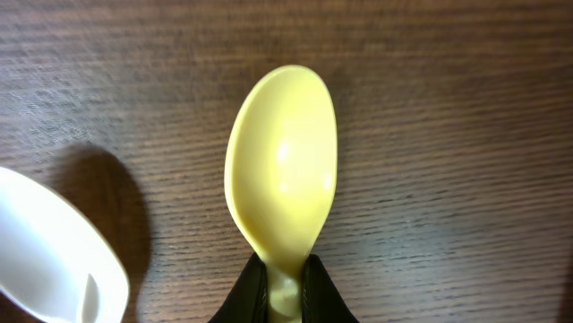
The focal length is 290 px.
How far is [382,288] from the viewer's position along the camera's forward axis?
105 millimetres

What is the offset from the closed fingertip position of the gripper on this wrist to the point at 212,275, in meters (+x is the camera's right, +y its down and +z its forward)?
(-0.024, 0.005, 0.005)

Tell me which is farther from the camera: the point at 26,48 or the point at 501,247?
the point at 501,247

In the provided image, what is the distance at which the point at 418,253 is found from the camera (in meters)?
0.102

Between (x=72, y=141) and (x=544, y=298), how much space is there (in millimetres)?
175

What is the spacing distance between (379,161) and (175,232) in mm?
71

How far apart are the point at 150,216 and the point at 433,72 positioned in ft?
0.327

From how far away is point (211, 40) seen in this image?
83 mm

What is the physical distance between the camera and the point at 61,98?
3.30 inches

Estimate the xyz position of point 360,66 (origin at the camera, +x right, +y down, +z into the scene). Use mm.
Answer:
(23, -28, 86)

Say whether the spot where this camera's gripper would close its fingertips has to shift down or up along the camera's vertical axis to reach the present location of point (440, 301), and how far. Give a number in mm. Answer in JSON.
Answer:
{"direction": "down", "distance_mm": 18}

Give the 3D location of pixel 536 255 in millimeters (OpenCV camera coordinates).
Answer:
(92, 35, 105)

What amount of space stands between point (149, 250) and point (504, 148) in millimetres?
123

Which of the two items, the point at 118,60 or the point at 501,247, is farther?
the point at 501,247

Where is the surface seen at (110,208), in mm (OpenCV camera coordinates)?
(-56, 15, 92)

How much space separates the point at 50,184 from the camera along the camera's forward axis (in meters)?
0.090

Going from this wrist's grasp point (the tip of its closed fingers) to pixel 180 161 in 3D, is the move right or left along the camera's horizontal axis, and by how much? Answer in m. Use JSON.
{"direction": "left", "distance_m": 0.032}

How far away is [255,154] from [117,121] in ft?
0.140

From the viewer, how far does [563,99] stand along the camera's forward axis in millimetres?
92

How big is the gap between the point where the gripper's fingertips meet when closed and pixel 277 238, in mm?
13

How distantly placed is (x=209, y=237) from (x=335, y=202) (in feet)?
0.141

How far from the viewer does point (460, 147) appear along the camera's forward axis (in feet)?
0.308

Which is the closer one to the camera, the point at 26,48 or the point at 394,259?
the point at 26,48

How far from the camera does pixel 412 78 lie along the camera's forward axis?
0.288 ft

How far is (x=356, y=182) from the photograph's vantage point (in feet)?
0.311
